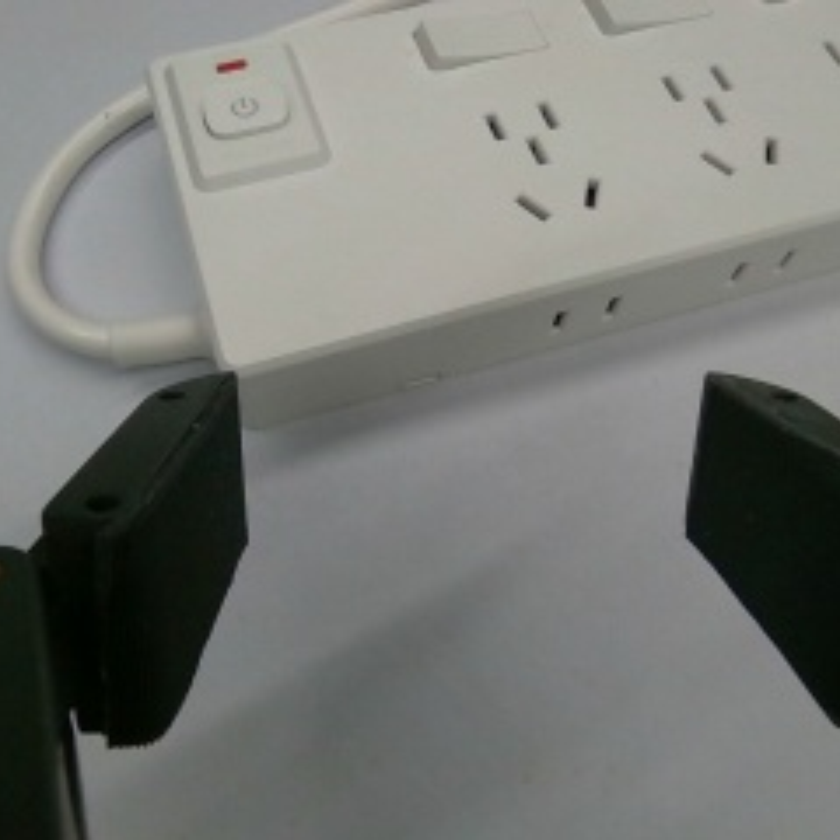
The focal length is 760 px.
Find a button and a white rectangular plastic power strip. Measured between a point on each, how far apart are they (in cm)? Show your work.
Button: at (246, 110), depth ~ 16.3 cm
White rectangular plastic power strip: at (488, 176), depth ~ 16.2 cm
Offset in the image plane ~ 5.4 cm
Depth offset = 16.3 - 16.2 = 0.1 cm
Total distance = sqrt(offset in the image plane**2 + depth offset**2) = sqrt(5.4**2 + 0.1**2) = 5.4 cm
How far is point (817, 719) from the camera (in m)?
0.145
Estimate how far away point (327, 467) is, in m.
0.161
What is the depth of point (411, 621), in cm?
14.9
